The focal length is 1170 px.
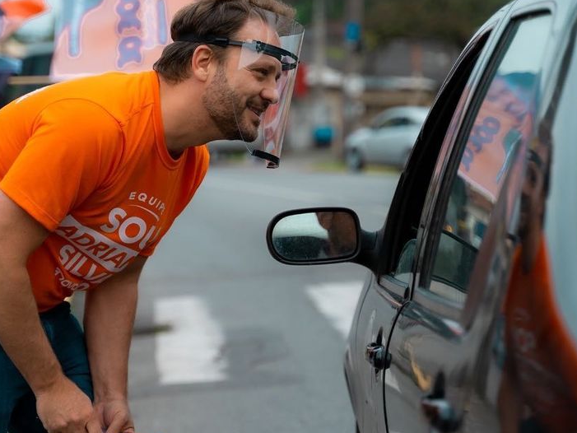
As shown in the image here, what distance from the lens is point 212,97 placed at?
273cm

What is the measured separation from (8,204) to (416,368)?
915mm

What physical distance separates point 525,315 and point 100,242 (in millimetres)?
1388

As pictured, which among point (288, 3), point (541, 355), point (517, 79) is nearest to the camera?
point (541, 355)

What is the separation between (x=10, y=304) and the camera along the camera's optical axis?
251 cm

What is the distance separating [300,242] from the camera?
2.94 metres

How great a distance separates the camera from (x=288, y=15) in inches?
114

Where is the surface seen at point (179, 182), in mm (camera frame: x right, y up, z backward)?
(-270, 84, -2884)

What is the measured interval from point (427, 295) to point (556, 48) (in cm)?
67

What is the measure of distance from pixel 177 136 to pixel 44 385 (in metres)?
0.65

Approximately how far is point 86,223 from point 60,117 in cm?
32

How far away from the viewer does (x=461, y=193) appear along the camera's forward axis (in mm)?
2402

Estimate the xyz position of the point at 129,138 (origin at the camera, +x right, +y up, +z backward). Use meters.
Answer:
(-0.35, 0.17, -2.61)

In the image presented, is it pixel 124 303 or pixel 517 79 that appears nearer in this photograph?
pixel 517 79

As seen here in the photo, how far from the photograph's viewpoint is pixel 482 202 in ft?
7.18

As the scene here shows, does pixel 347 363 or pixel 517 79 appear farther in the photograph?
pixel 347 363

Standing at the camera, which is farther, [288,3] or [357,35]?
[357,35]

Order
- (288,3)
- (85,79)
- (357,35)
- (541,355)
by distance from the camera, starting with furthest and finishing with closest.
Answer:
(357,35) > (288,3) > (85,79) > (541,355)

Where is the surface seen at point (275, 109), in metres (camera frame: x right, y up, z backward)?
(-0.03, 0.27, -2.93)

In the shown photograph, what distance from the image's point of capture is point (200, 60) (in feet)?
8.97

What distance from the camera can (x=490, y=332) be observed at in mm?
1690

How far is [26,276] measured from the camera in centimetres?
251

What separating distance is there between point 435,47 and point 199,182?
6663cm
